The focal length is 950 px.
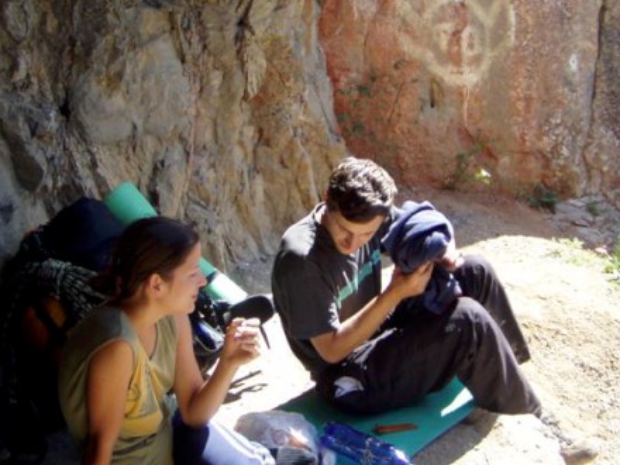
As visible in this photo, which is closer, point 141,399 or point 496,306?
point 141,399

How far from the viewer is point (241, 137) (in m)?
6.12

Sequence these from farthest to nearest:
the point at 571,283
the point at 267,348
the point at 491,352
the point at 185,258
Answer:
the point at 571,283 > the point at 267,348 > the point at 491,352 > the point at 185,258

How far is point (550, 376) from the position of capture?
4.73m

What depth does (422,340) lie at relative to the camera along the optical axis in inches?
136

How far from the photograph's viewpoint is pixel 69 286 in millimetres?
3448

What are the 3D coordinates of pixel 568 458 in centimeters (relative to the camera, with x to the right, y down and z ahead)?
(104, 91, 383)

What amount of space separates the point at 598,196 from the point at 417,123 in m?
1.62

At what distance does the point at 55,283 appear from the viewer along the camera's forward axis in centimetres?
348

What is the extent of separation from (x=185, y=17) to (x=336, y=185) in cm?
259

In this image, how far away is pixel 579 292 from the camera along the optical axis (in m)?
5.50

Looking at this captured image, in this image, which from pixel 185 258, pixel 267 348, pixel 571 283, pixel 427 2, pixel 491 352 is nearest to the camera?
pixel 185 258

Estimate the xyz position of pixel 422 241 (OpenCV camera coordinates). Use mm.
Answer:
(384, 31, 3266)

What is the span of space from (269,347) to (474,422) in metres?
1.01

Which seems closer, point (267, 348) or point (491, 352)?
point (491, 352)

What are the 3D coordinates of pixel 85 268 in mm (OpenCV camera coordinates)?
(-833, 133, 3549)

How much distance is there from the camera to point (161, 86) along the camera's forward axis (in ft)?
16.9

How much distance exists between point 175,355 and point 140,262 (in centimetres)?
36

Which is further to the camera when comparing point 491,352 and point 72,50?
point 72,50

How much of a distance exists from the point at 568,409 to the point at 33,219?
2620mm

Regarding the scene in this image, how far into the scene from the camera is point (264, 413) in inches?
133

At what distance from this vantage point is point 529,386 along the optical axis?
3573 millimetres

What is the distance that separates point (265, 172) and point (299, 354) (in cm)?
294
